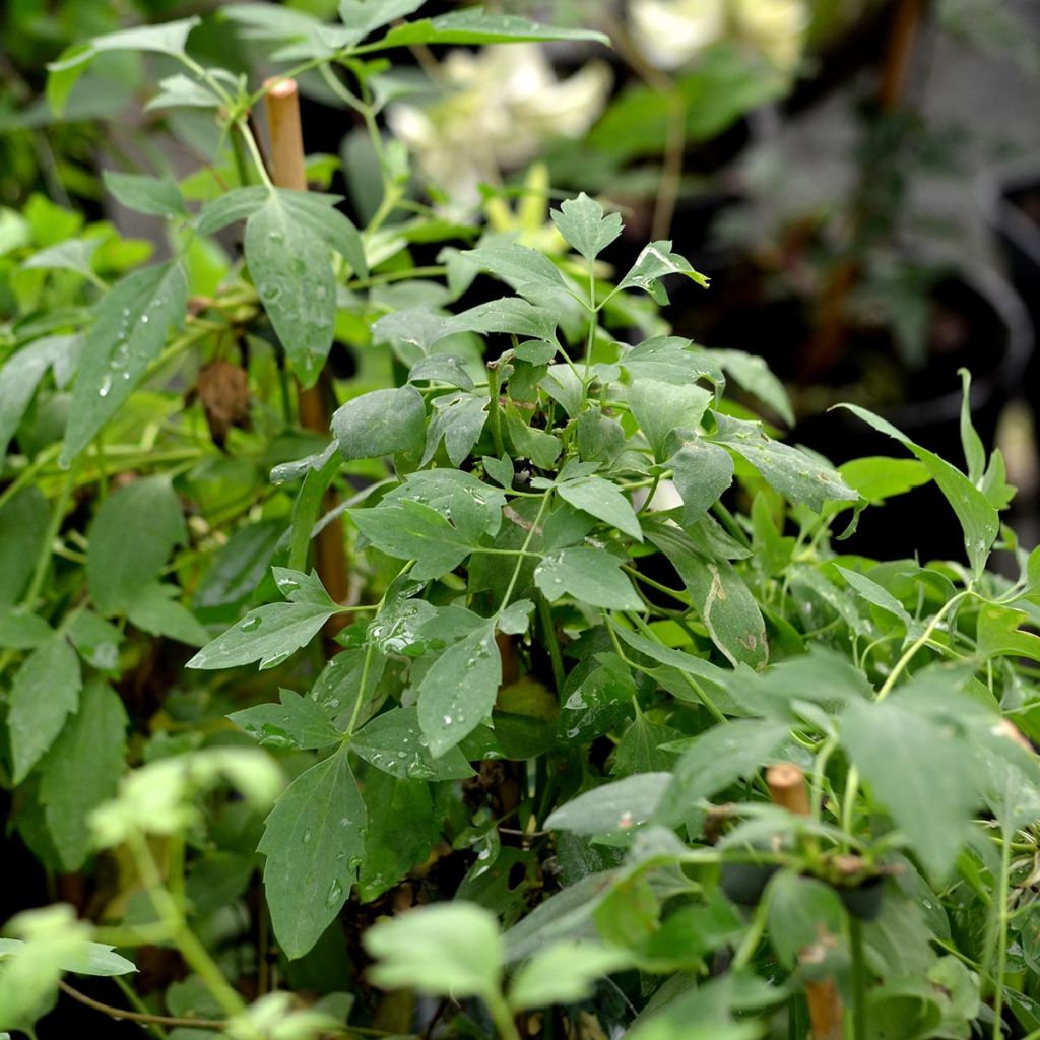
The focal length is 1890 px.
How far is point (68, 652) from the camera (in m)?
0.707
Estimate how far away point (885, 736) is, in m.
0.453
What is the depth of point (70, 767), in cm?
70.5
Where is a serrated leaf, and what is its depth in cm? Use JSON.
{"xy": [313, 852], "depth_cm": 55.5}
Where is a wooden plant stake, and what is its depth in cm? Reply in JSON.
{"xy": [322, 389], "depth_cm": 75.5}
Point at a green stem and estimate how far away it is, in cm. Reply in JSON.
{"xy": [919, 643], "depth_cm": 55.2}
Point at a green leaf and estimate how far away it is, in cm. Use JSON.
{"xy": [477, 30], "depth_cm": 69.5}
